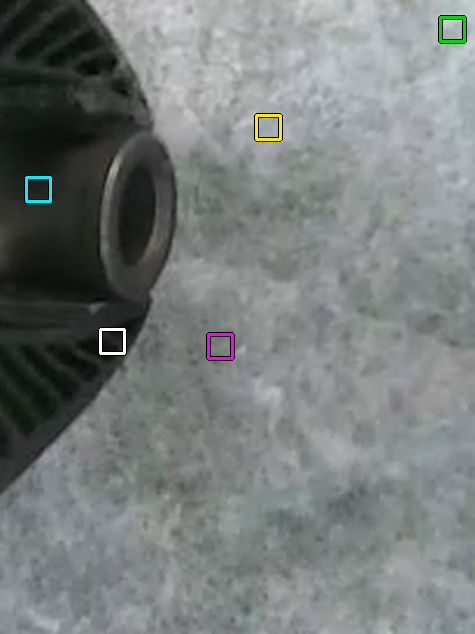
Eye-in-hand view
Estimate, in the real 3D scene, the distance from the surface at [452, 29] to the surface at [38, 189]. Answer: 5.4 centimetres
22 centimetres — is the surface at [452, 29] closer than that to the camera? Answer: yep
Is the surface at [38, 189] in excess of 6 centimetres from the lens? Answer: yep
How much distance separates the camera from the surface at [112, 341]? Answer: 12.1 centimetres
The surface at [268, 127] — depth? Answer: 13.2 centimetres
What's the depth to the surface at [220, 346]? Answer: 13.4 centimetres
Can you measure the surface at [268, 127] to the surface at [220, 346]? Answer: 2.9 centimetres
